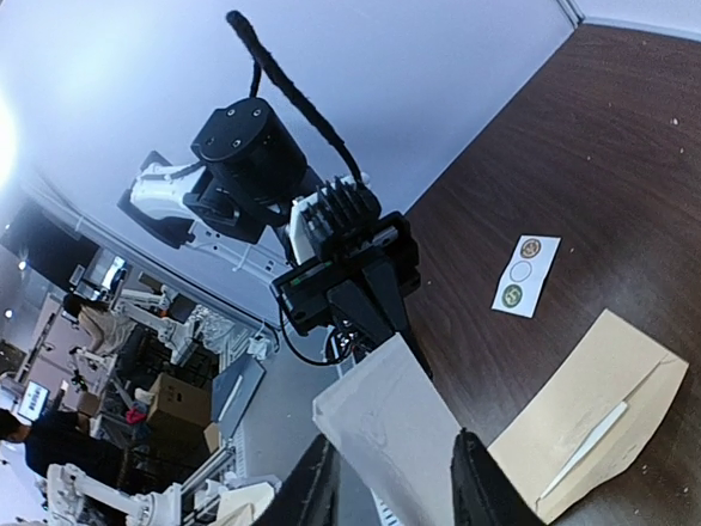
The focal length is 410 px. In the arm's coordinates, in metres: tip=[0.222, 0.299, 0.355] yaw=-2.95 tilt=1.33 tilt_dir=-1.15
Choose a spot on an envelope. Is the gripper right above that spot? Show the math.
Envelope: pixel (586, 427)
Spot straight below the gripper: (649, 497)
Gap right in the picture ≈ -0.044 m
Gap up in the picture ≈ 0.092 m
Picture right, in the arm's axes = (cos(yaw), sin(yaw)) = (cos(-2.95), sin(-2.95)) = (-0.982, -0.190)
Picture up, in the arm's axes = (-sin(yaw), cos(yaw)) = (0.190, -0.982)
Move = gap right · picture right + gap up · picture up = -0.044 · (-0.982, -0.190) + 0.092 · (0.190, -0.982) = (0.061, -0.082) m
Target = tip + move = (0.222, 0.299) + (0.061, -0.082) = (0.283, 0.217) m
Distance to move = √(0.061² + (-0.082)²) = 0.102 m
Lined up (within 0.02 m)? 0.102 ≥ 0.02, so no
